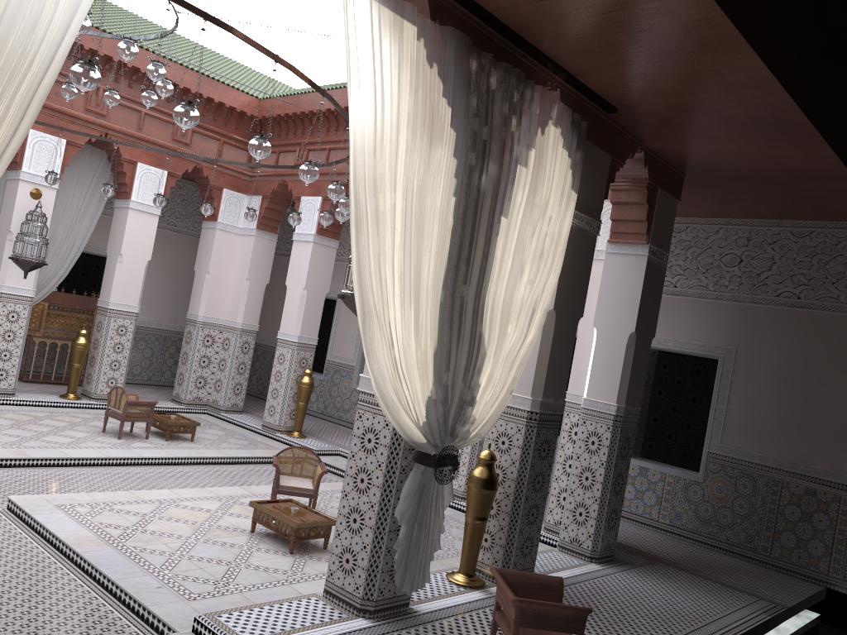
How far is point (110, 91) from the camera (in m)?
3.616
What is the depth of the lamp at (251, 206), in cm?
444.3
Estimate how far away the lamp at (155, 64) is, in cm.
306.0
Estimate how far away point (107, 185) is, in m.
4.469
